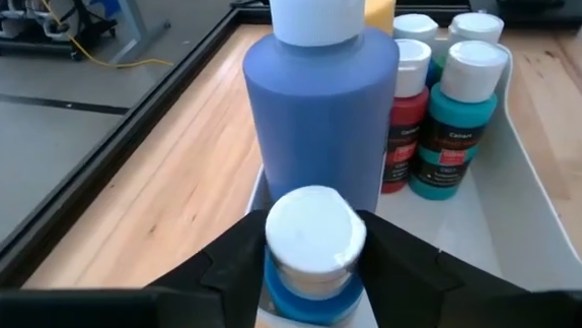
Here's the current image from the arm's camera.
closer: the surface at (494, 34) or the surface at (349, 137)	The surface at (349, 137).
the surface at (349, 137) ↔ the surface at (38, 279) distance	228 millimeters.
camera-to-surface at (378, 130) distance	108 millimeters.
the surface at (493, 308)-the surface at (38, 279) closer to camera	The surface at (493, 308).
shallower of the surface at (241, 40) and the surface at (167, 37)	The surface at (241, 40).
spatial distance the surface at (167, 37) to the surface at (493, 308)	2890 millimeters.
